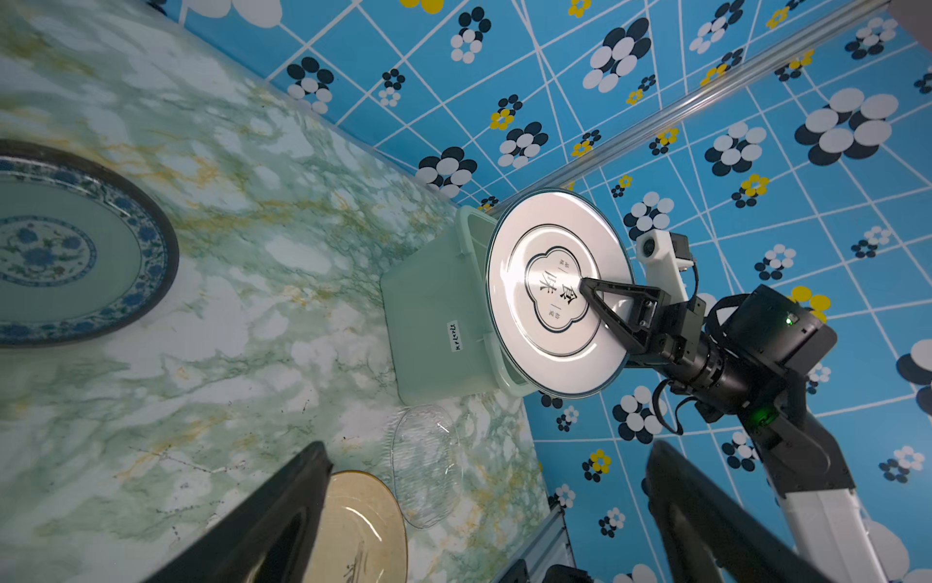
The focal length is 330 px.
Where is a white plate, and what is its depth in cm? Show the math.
Position in the image: (555, 244)
Opposite edges: (550, 392), (566, 192)
Span in the image = √((566 − 550)² + (392 − 192)²) = 201 px
True span ≈ 17.4 cm
Distance from the camera = focal length × true span / span in the image = 330 × 17.4 / 201 = 28.6 cm
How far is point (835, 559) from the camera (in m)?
0.30
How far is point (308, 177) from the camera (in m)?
0.49
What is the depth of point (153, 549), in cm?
24.4
